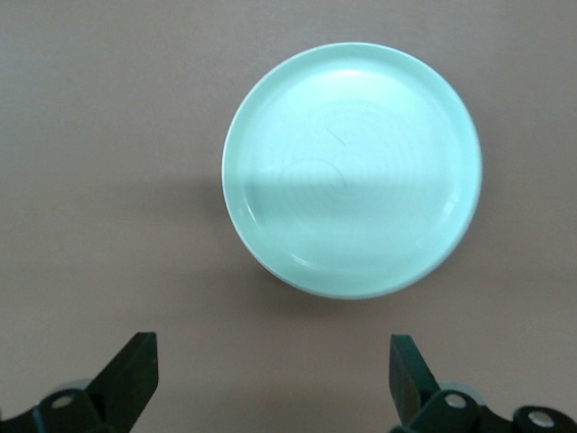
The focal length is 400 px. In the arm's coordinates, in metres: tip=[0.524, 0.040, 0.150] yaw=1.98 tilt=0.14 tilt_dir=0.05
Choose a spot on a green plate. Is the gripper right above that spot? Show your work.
Green plate: pixel (352, 168)
Going straight down, the gripper lands at: (295, 233)
Offset right in the image ~ 0.043 m
Offset up in the image ~ 0.050 m
Image right, in the arm's axes = (cos(yaw), sin(yaw)) = (cos(1.98), sin(1.98)) = (-0.398, 0.917)
Image up, in the arm's axes = (-sin(yaw), cos(yaw)) = (-0.917, -0.398)
Move = offset right * image right + offset up * image up = 0.043 * (-0.398, 0.917) + 0.050 * (-0.917, -0.398) = (-0.063, 0.020) m
Goal = tip + move = (0.524, 0.040) + (-0.063, 0.020) = (0.461, 0.060) m
Distance to move = sqrt((-0.063)**2 + 0.020**2) = 0.066 m
Lined up (within 0.02 m)? 0.066 >= 0.02, so no
